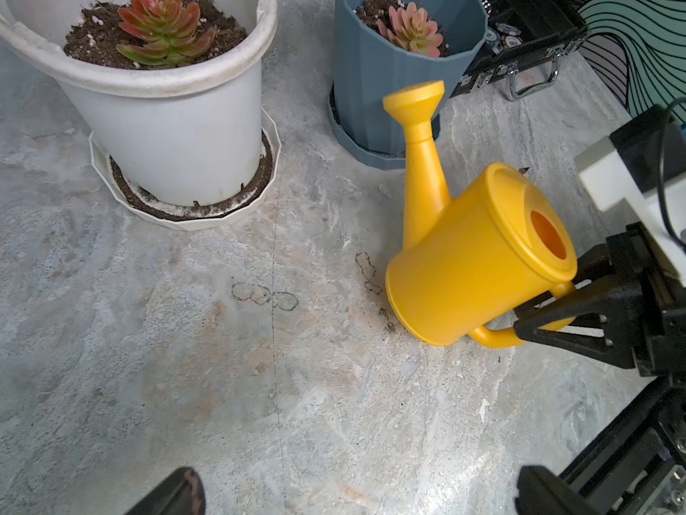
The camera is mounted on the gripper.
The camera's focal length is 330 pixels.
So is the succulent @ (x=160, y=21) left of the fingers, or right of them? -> Pretty sure it's left.
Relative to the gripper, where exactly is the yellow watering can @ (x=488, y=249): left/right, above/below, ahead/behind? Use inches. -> Approximately 3.2 inches right, 0.7 inches up and 5.4 inches forward.
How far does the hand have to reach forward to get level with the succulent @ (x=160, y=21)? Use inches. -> Approx. 8.7 inches.
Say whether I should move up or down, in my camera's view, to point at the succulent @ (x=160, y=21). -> Looks like up.
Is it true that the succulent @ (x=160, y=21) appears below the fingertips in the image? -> No.
